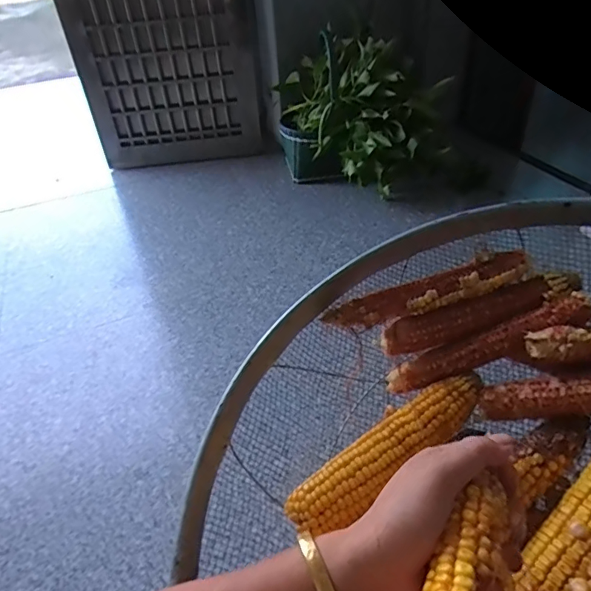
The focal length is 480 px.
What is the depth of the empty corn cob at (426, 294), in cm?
41.8
